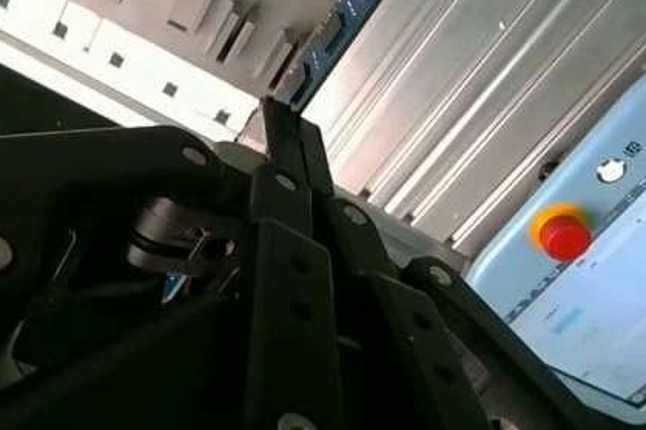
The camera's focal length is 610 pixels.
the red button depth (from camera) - 387 mm.
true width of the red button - 28 mm.
